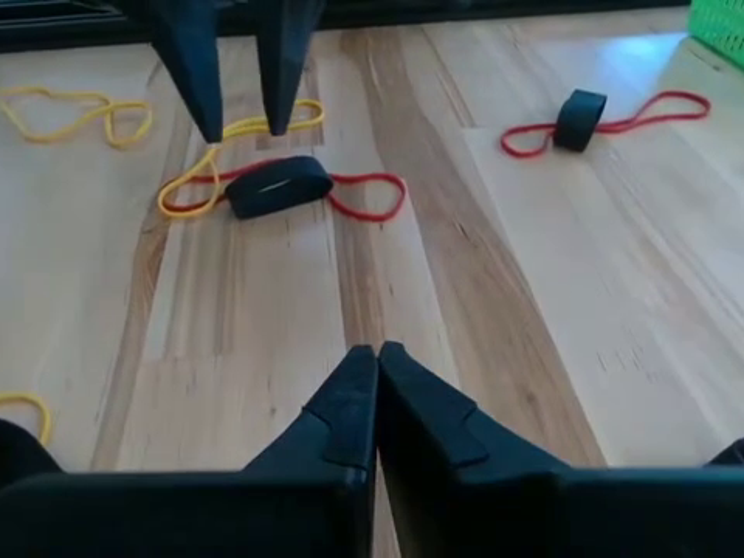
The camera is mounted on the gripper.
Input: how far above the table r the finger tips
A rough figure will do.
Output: 3 in.
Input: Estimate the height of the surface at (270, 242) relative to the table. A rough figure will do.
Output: 0 in.
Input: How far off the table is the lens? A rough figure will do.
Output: 7 in.
